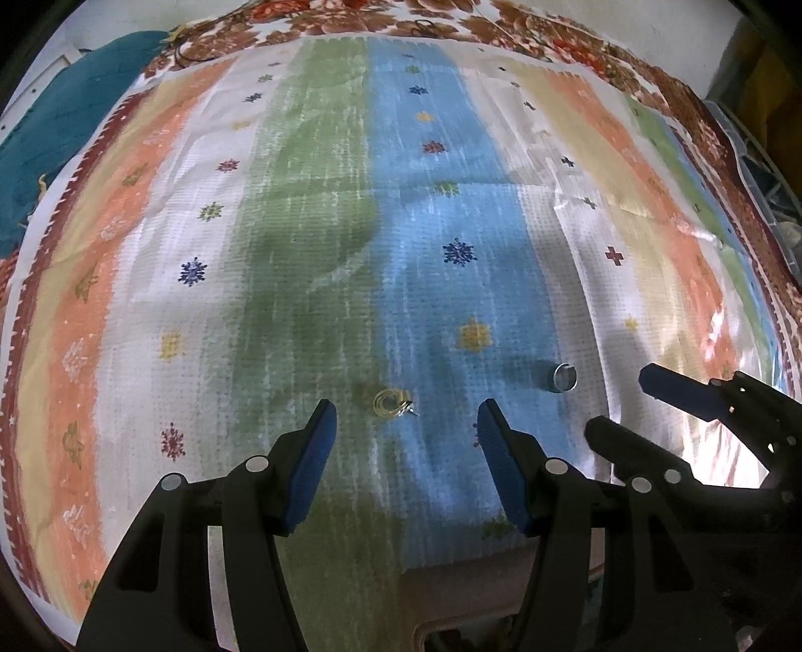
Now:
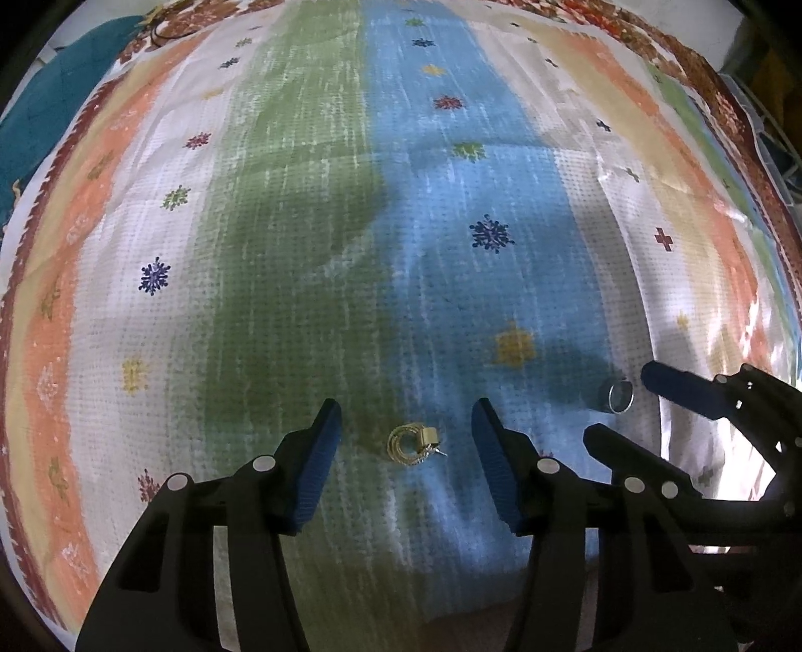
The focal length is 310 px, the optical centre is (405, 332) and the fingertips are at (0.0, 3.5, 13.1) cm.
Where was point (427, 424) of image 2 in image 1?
[404, 390]
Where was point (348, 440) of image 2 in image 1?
[344, 398]
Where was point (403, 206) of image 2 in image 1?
[393, 231]
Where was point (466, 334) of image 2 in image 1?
[437, 326]
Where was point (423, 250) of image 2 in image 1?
[406, 264]
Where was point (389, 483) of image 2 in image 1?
[373, 433]
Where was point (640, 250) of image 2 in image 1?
[591, 265]
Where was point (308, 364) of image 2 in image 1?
[316, 343]
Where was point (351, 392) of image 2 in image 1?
[348, 364]
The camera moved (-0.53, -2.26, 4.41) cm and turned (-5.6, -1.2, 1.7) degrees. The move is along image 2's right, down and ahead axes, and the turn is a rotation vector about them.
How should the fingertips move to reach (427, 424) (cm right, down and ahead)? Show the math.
Match in image 1: (404, 390)
Lens distortion: small
Without the rotation = (404, 390) rotated by (5.6, 1.2, -1.7) degrees = (412, 359)
Disparity in y = 359 − 424 = -65 px
Pixels from centre = 359 − 332 = 27 px
Depth = (focal length × move down − pixels from centre × move ahead) ÷ disparity = (310 × (-2.26) − 27 × 4.41) ÷ (-65) = (-700.6 − 119.07) ÷ (-65) = -819.67 ÷ (-65) = 12.6 cm
Right of the camera ≈ 0.9 cm
Down from the camera ≈ 3.9 cm
From the fingertips = (right, down, depth) − fingertips = (0.9, 3.9, 12.6) − (0.0, 3.5, 13.1) = (0.9, 0.4, -0.5) cm
Would closing now pinch that exact spot? yes
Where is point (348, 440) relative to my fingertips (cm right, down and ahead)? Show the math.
Match in image 1: (344, 398)
Lens distortion: small
Without the rotation = (344, 398) rotated by (5.6, 1.2, -1.7) degrees = (353, 368)
Disparity in y = 368 − 440 = -72 px
Pixels from centre = 368 − 332 = 36 px
Depth = (focal length × move down − pixels from centre × move ahead) ÷ disparity = (310 × (-2.26) − 36 × 4.41) ÷ (-72) = (-700.6 − 158.76) ÷ (-72) = -859.36 ÷ (-72) = 11.9 cm
Right of the camera ≈ -2.3 cm
Down from the camera ≈ 4.4 cm
From the fingertips = (right, down, depth) − fingertips = (-2.3, 4.4, 11.9) − (0.0, 3.5, 13.1) = (-2.3, 0.9, -1.2) cm
Would closing now pinch that exact spot? maybe
